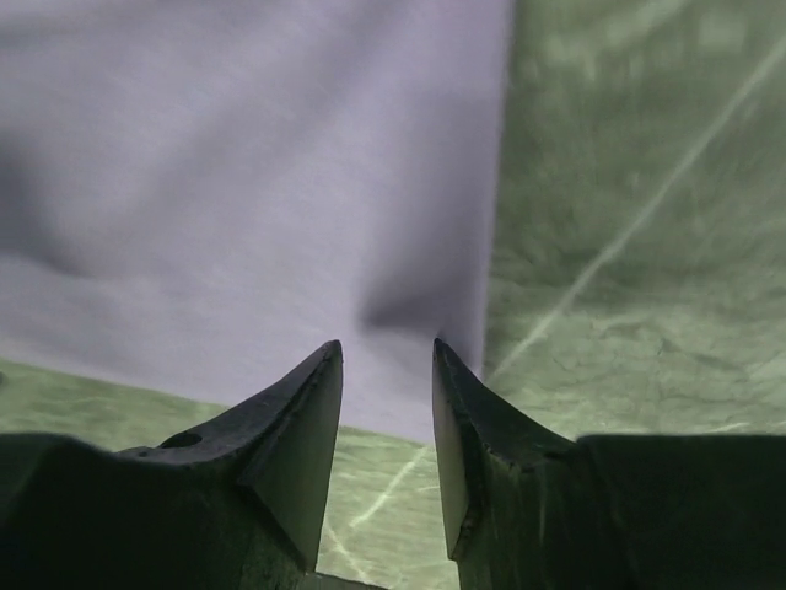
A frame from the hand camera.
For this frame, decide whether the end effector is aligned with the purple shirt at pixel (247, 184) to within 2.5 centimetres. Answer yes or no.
No

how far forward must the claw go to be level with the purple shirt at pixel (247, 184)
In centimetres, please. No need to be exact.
3

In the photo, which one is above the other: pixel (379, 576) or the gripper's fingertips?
The gripper's fingertips

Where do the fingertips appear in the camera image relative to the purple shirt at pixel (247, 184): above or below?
Below

